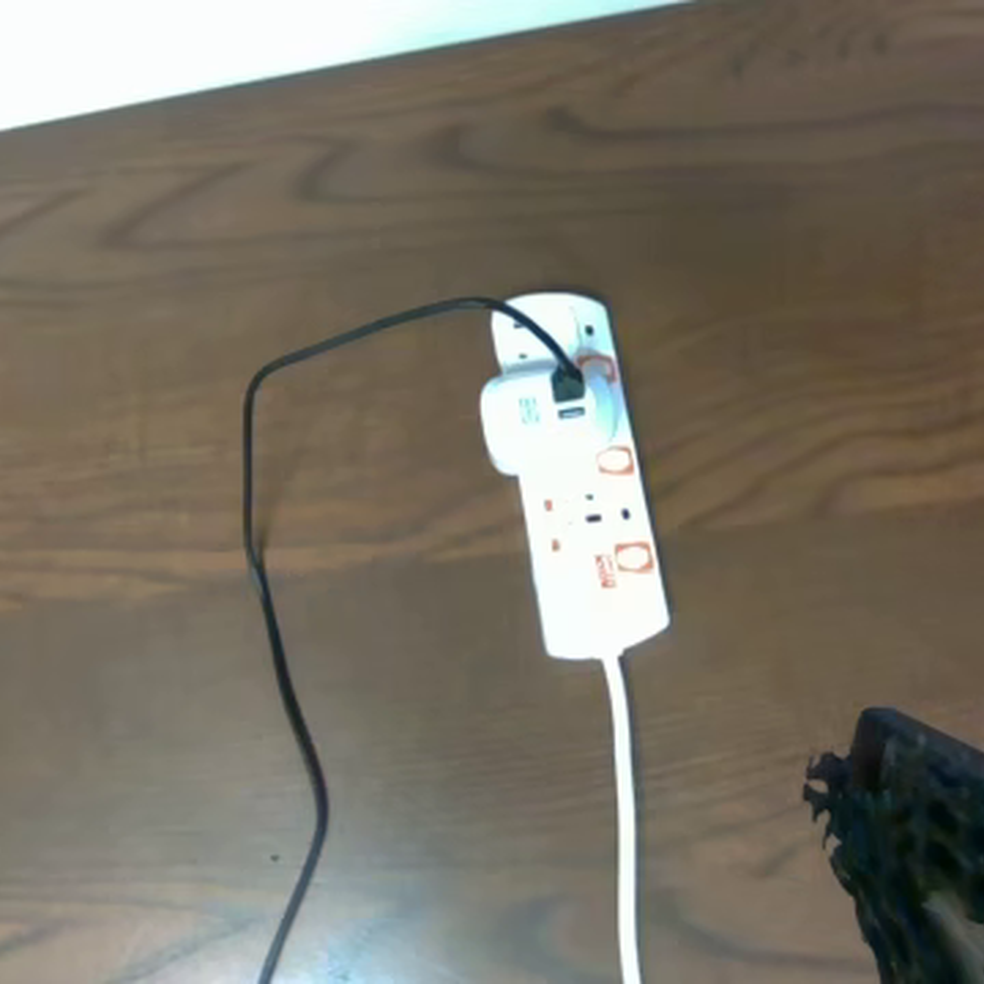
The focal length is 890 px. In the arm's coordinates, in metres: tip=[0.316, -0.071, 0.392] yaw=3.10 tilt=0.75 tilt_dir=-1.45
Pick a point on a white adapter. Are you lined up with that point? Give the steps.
White adapter: pixel (564, 446)
Spot straight below the gripper: (473, 780)
Offset right in the image ≈ 0.054 m
Offset up in the image ≈ 0.167 m
Image right, in the arm's axes = (cos(yaw), sin(yaw)) = (cos(3.10), sin(3.10)) = (-0.999, 0.042)
Image up, in the arm's axes = (-sin(yaw), cos(yaw)) = (-0.042, -0.999)
Move = offset right × image right + offset up × image up = 0.054 × (-0.999, 0.042) + 0.167 × (-0.042, -0.999) = (-0.061, -0.165) m
Target = tip + move = (0.316, -0.071) + (-0.061, -0.165) = (0.255, -0.236) m
Distance to move = √((-0.061)² + (-0.165)²) = 0.176 m
Lined up (within 0.02 m)? 0.176 ≥ 0.02, so no
